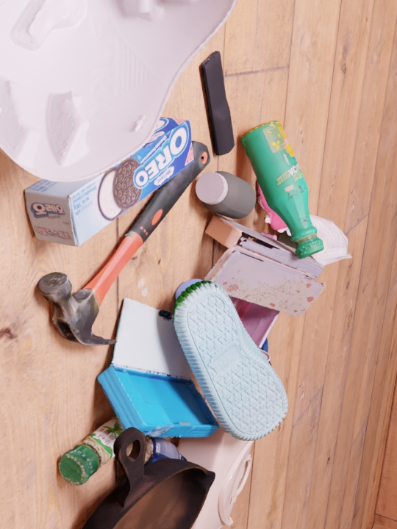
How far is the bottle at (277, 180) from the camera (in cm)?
102.8
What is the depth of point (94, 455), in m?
0.791
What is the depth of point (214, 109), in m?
0.920
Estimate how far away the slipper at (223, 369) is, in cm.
95.9
